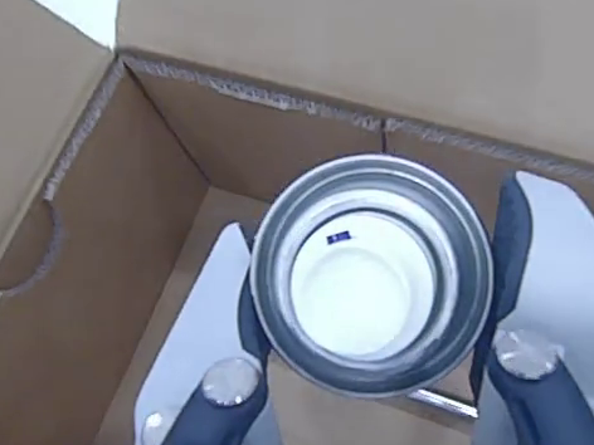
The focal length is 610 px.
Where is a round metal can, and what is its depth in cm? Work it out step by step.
Position in the image: (373, 265)
Edge pixels: (249, 275), (491, 275)
Size in the image = 491 - 249 = 242 px
True size ≈ 4.1 cm
Distance from the camera = focal length × true size / size in the image = 610 × 4.1 / 242 = 10.3 cm
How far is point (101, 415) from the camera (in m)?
0.400
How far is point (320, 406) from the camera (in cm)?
39.6
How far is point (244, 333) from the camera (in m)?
0.102
